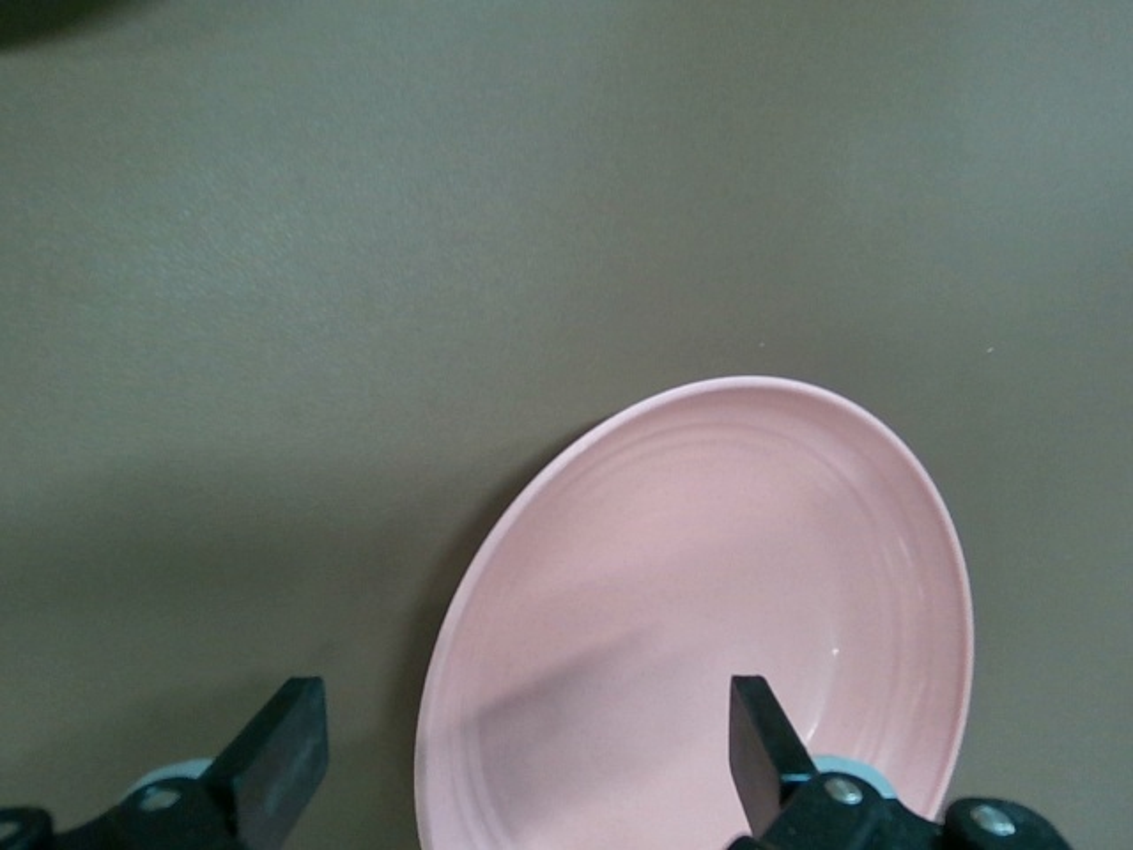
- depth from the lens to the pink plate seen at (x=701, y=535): 22.4 centimeters
